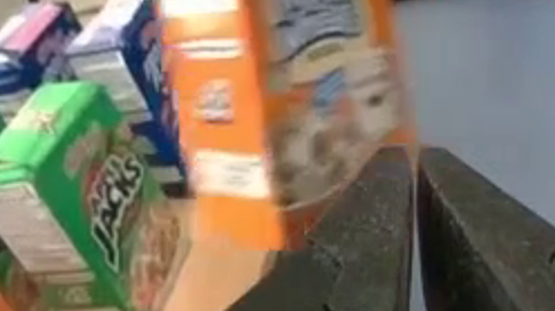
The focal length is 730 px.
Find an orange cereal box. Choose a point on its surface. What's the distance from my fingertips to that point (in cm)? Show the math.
Where the fingertips would meet: pixel (413, 178), depth ≈ 11.0 cm
Orange cereal box: pixel (278, 12), depth ≈ 23.3 cm
Forward = object depth - fingertip depth = 23.3 - 11.0 = 12.3 cm
Right of the fingertips ≈ -3.2 cm
Down from the fingertips ≈ -3.2 cm
Total distance = √(forward² + right² + down²) = √(12.3² + (-3.2)² + (-3.2)²) = 13.1 cm
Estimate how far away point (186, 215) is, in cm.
45.3
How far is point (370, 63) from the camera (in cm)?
26.5
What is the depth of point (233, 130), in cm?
23.6
